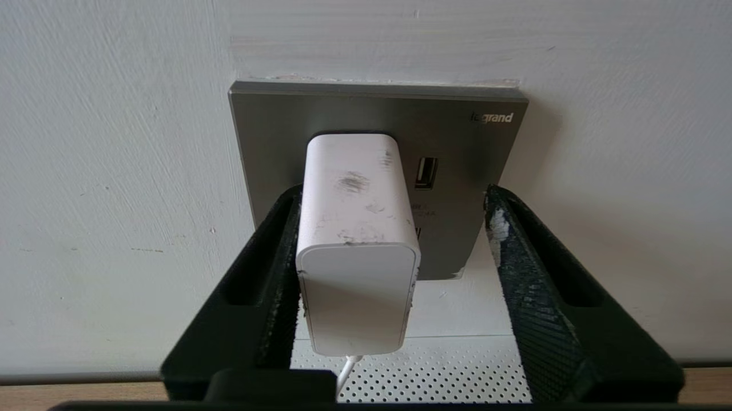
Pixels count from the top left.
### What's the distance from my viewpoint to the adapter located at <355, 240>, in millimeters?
81 mm

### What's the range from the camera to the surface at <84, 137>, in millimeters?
124 mm

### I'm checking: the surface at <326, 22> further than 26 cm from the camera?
no

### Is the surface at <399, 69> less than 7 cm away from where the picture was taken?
no

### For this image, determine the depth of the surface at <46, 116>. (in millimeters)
119 mm

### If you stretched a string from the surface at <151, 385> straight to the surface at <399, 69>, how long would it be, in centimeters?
23.9 cm

